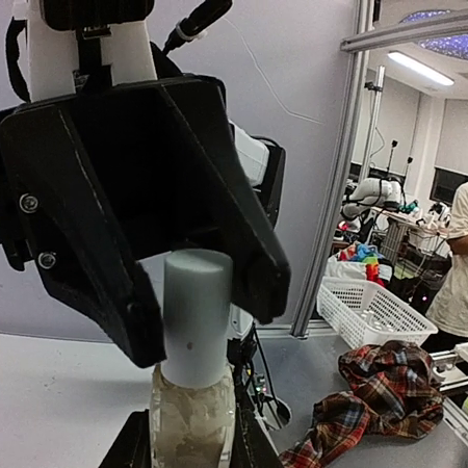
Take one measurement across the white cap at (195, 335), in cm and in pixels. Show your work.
Actual size ~ 3.4 cm
Edge pixels: (194, 388), (199, 250)
Apparent size = sqrt((199 - 194)**2 + (388 - 250)**2) = 138 px
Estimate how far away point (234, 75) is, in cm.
65.7
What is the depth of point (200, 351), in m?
0.08
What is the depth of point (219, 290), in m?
0.08
